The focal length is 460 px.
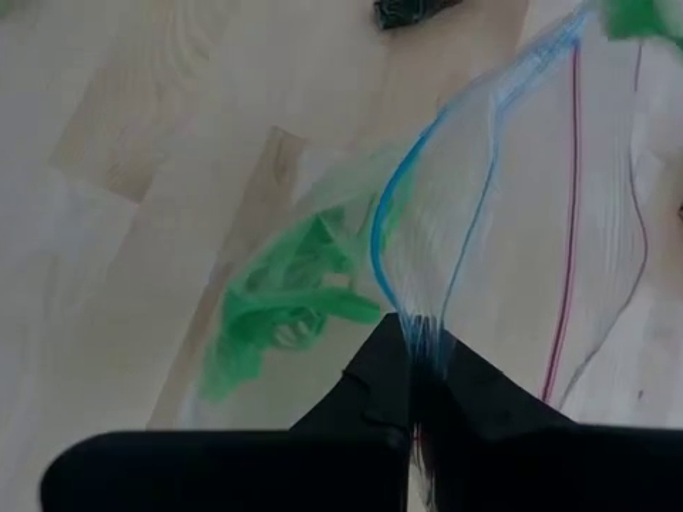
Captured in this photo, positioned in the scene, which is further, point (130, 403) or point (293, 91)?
point (293, 91)

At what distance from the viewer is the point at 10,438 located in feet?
0.654

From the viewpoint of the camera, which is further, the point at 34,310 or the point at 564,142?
the point at 564,142

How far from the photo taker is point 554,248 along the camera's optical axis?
31.0cm

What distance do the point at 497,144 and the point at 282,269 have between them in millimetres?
168

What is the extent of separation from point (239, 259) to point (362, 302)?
68mm

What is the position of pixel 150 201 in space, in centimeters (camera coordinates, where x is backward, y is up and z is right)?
(-22.8, 2.6, -9.2)

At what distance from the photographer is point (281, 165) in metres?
0.251

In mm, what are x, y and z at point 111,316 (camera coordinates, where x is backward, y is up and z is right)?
(-217, -28, -106)

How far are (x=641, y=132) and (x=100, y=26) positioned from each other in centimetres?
37.2

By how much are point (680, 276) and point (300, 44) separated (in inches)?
13.08

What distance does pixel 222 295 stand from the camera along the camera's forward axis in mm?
234

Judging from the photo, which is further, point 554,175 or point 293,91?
point 554,175

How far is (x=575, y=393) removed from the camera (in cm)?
30.4

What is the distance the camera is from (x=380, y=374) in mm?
74

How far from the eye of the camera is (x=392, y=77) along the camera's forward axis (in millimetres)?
280

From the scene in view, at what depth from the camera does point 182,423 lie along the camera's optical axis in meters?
0.222
